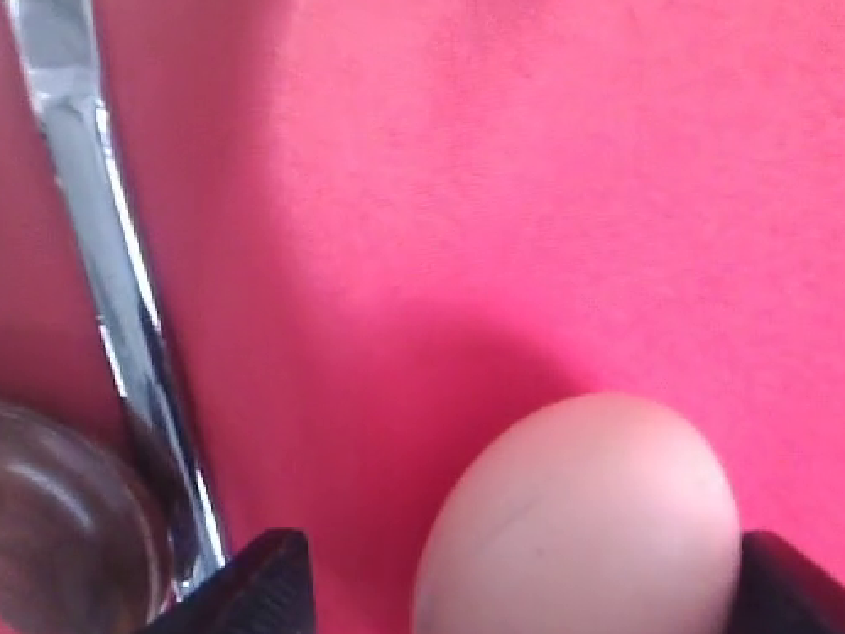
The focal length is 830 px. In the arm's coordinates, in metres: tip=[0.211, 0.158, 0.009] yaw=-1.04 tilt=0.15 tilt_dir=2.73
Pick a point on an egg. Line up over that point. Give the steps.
Egg: pixel (580, 565)
Spot straight below the gripper: (525, 593)
Offset right in the image ~ 0.007 m
Offset up in the image ~ 0.017 m
Image right, in the arm's axes = (cos(yaw), sin(yaw)) = (cos(-1.04), sin(-1.04)) = (0.506, -0.862)
Image up, in the arm's axes = (-sin(yaw), cos(yaw)) = (0.862, 0.506)
Move = offset right * image right + offset up * image up = 0.007 * (0.506, -0.862) + 0.017 * (0.862, 0.506) = (0.018, 0.003) m
New position = tip + move = (0.211, 0.158) + (0.018, 0.003) = (0.229, 0.161) m
Length of the move = sqrt(0.018**2 + 0.003**2) = 0.018 m
Lined up before moving (within 0.02 m)? 0.018 < 0.02, so yes
